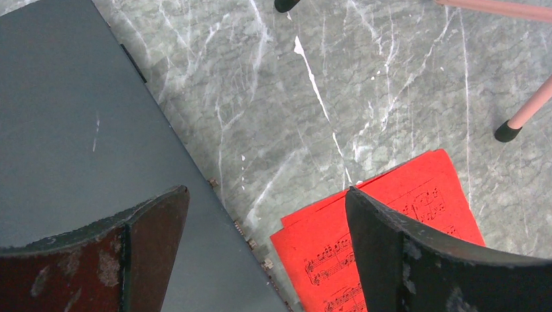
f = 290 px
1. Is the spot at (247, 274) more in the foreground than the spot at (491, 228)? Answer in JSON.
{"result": true}
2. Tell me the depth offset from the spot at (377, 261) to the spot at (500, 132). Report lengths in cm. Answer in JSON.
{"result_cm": 23.6}
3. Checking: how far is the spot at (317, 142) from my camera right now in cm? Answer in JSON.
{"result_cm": 30.8}
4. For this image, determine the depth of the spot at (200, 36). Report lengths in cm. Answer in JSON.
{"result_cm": 29.8}
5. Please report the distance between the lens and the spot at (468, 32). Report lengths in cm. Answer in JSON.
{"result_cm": 35.6}
